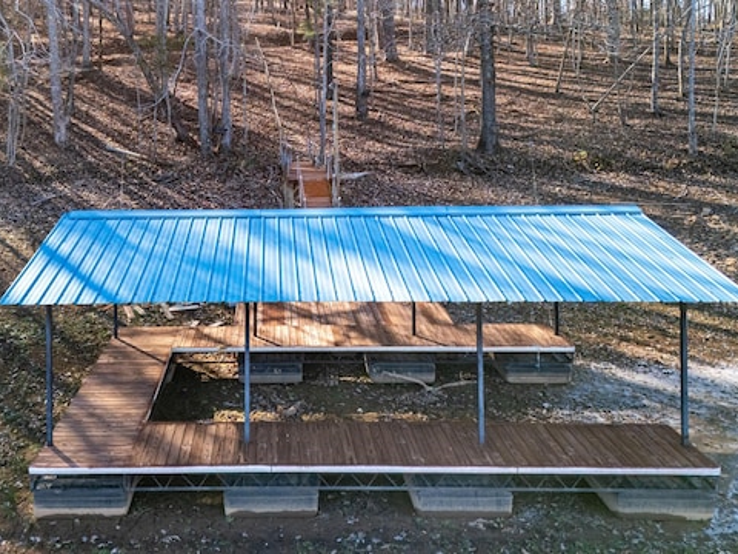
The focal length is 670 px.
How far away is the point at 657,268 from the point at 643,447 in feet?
5.73

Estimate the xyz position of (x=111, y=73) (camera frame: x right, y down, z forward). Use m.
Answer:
(-10.24, -8.10, 25.98)

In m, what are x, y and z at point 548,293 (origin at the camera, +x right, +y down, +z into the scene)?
(1.62, 0.15, 6.18)

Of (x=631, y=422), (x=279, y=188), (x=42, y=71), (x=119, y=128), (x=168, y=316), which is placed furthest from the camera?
(x=42, y=71)

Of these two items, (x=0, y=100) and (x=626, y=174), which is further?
(x=0, y=100)

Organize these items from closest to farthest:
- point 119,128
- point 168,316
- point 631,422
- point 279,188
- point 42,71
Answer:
point 631,422
point 168,316
point 279,188
point 119,128
point 42,71

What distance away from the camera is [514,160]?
1828 centimetres

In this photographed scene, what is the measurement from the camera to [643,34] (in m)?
38.6

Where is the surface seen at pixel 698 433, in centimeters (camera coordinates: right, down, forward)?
(376, 179, 788)

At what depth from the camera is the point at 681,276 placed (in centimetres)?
660

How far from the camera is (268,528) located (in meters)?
6.01

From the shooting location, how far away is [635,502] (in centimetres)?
635

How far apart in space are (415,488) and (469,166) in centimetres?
1259

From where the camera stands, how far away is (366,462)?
6.16 m

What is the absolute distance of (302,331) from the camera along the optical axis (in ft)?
31.9

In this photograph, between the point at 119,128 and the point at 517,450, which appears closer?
the point at 517,450

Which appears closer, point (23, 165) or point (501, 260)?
point (501, 260)

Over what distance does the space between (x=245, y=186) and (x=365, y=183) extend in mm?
2951

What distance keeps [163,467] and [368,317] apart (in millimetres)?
4893

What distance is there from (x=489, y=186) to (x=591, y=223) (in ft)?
29.3

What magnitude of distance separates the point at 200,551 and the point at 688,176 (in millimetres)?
16087

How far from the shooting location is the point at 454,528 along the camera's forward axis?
6140 millimetres

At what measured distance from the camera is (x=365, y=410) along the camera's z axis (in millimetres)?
8473
